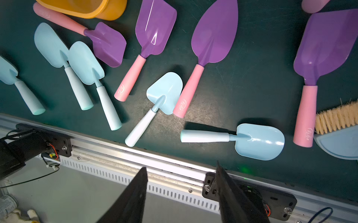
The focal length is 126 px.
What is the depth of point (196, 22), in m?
0.23
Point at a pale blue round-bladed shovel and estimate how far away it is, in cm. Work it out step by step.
Location: (259, 142)
Edges: (195, 130), (283, 146)
Apparent size = sqrt((283 - 195)^2 + (146 - 130)^2) = 89 px
Real size: about 17.5 cm
Depth = focal length * real size / apparent size = 126 * 17.5 / 89 = 24.8 cm
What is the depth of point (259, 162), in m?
0.28
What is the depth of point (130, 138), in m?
0.30
